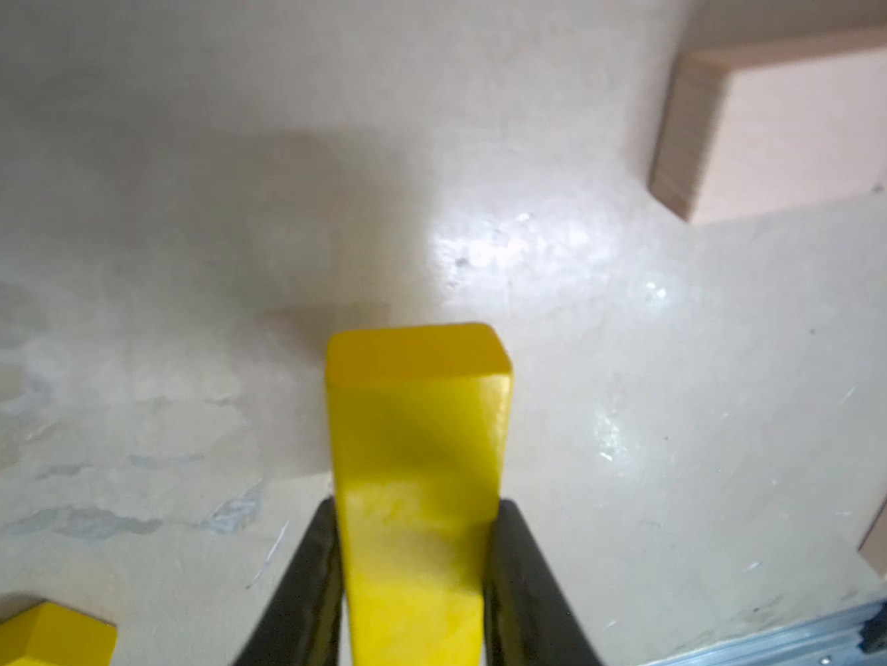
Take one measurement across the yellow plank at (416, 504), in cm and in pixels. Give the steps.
True size ≈ 2.8 cm
Edge pixels: (337, 510), (498, 499)
Size in the image = √((498 − 337)² + (510 − 499)²) = 161 px
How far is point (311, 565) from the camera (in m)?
0.077
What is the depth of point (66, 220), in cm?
8.3
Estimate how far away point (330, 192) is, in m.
0.088
